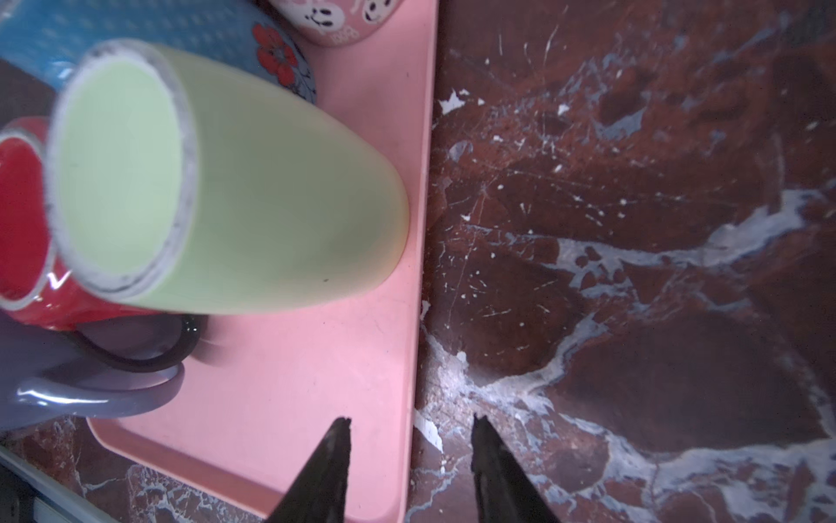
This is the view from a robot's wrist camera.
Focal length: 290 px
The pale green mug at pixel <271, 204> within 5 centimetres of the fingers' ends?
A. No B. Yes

A

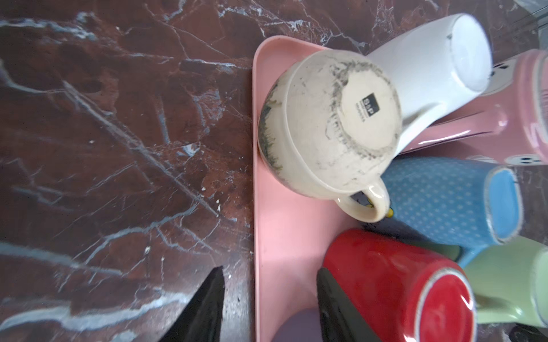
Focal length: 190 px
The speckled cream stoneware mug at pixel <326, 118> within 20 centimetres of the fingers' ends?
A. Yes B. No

A

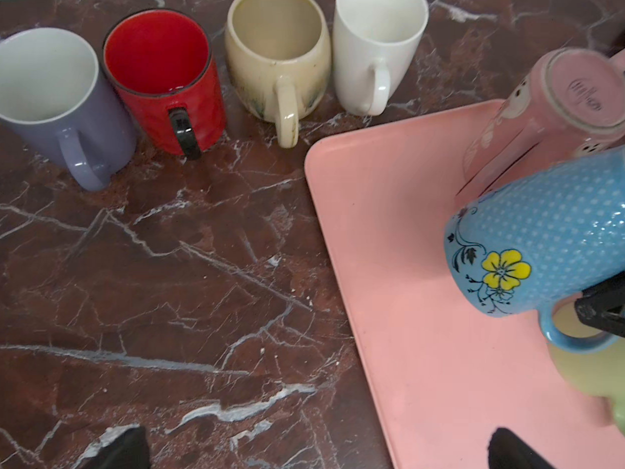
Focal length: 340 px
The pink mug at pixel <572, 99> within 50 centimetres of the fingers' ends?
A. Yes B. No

A

